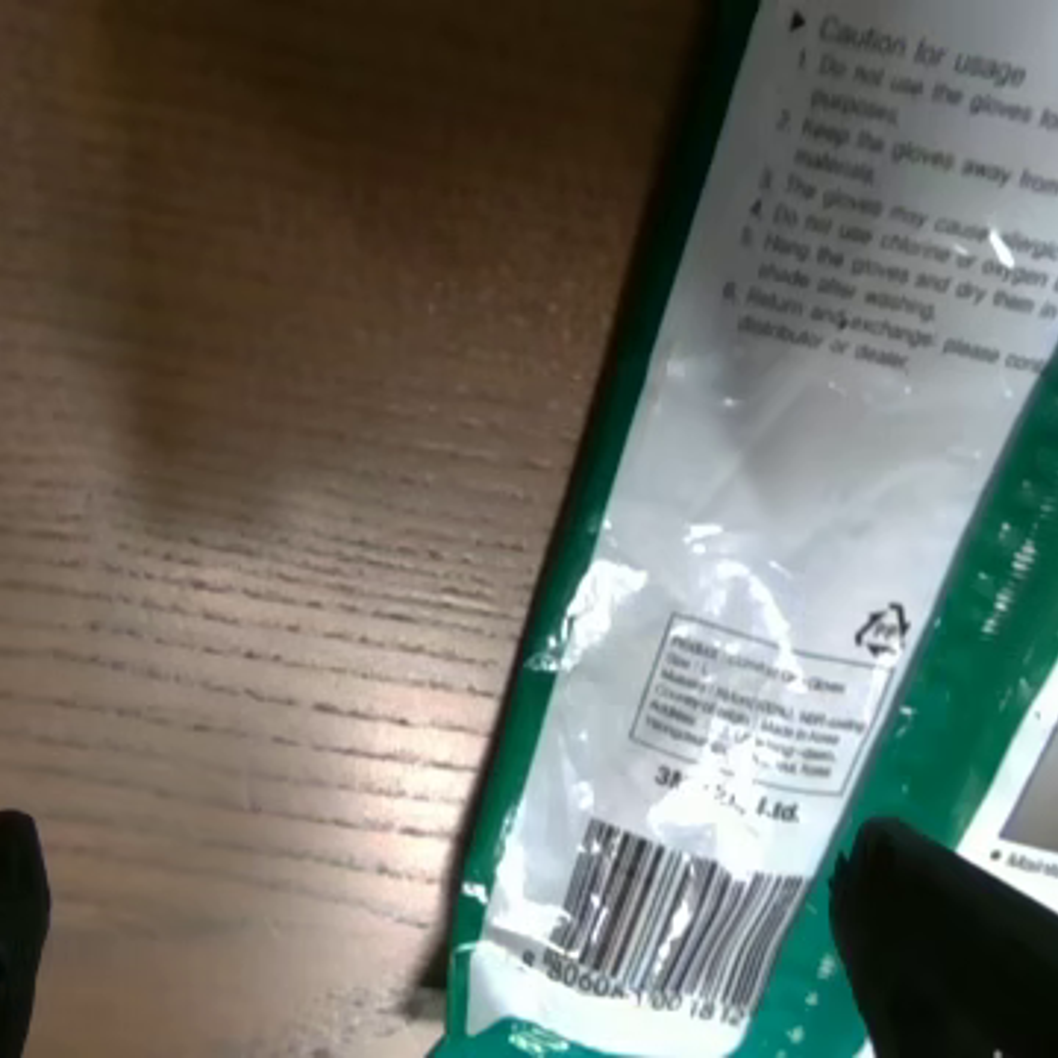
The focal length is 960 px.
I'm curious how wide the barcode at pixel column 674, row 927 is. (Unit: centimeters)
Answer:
3.5
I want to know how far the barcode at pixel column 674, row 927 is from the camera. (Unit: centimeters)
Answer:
15.8
